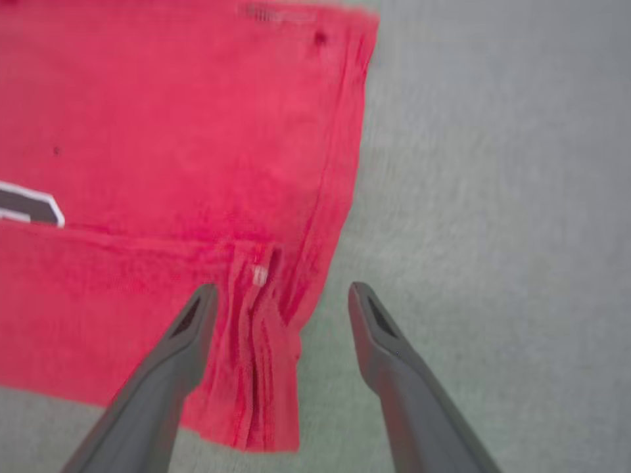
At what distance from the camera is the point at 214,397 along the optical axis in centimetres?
13.5

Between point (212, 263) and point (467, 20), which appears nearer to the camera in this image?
point (212, 263)

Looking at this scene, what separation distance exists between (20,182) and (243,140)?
11.8 centimetres

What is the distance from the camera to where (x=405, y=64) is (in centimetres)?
19.3

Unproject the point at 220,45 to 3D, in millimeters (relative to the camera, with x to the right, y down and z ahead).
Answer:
(-52, -105, 171)

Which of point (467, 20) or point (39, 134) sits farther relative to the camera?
point (467, 20)

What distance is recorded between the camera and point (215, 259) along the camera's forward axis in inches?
5.78

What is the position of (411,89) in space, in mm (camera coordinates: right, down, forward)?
(54, -84, 190)

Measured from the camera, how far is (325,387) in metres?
0.16

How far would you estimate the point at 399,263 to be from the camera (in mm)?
169

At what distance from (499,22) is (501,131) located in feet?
0.26

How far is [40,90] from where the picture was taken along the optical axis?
6.15 inches

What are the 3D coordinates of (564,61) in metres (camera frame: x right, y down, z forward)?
(0.154, -0.109, 0.213)

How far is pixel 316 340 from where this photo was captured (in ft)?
0.52

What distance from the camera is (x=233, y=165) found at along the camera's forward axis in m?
0.16

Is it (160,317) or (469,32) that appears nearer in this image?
(160,317)

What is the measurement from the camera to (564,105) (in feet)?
0.67

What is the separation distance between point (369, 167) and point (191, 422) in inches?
5.94

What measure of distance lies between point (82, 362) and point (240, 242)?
0.10m

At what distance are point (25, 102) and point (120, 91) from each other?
5.4 cm

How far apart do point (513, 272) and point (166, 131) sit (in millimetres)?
192
